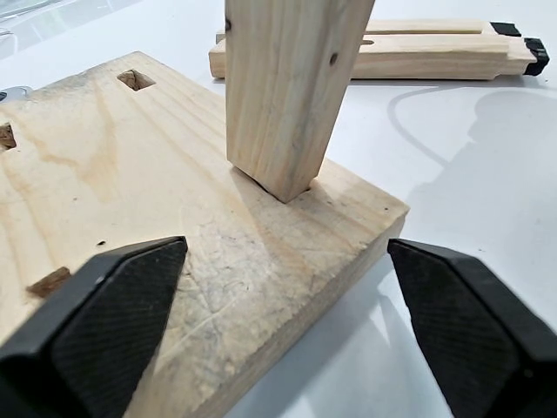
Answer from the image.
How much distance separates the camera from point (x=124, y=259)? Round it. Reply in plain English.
It's roughly 7cm from the lens.
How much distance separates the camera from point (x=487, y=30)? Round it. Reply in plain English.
It's roughly 21cm from the lens.
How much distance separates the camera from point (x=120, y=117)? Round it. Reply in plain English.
It's roughly 16cm from the lens.
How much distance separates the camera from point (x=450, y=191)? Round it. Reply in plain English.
It's roughly 15cm from the lens.
